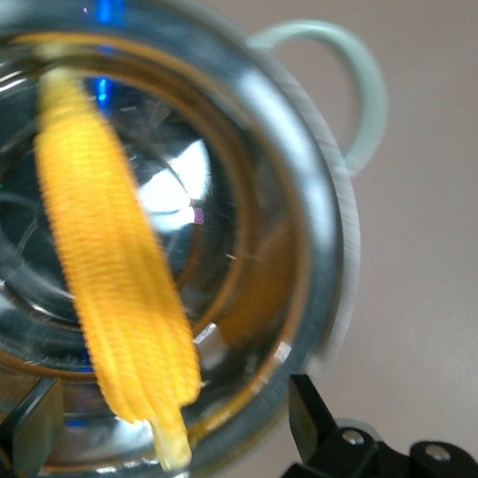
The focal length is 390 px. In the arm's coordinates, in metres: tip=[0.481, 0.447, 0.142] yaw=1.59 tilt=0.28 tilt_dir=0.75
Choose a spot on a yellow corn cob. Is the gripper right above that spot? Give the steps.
Yellow corn cob: pixel (116, 269)
Going straight down, the gripper lands at: (170, 349)
Error right in the picture ≈ -0.023 m
Error up in the picture ≈ 0.036 m
Picture right, in the arm's axes = (cos(yaw), sin(yaw)) = (cos(1.59), sin(1.59)) = (-0.019, 1.000)
Picture up, in the arm's axes = (-sin(yaw), cos(yaw)) = (-1.000, -0.019)
Move = error right · picture right + error up · picture up = -0.023 · (-0.019, 1.000) + 0.036 · (-1.000, -0.019) = (-0.036, -0.024) m
Goal = tip + move = (0.481, 0.447) + (-0.036, -0.024) = (0.445, 0.423) m
Length of the move = √((-0.036)² + (-0.024)²) = 0.043 m
Lined up (within 0.02 m)? 0.043 ≥ 0.02, so no
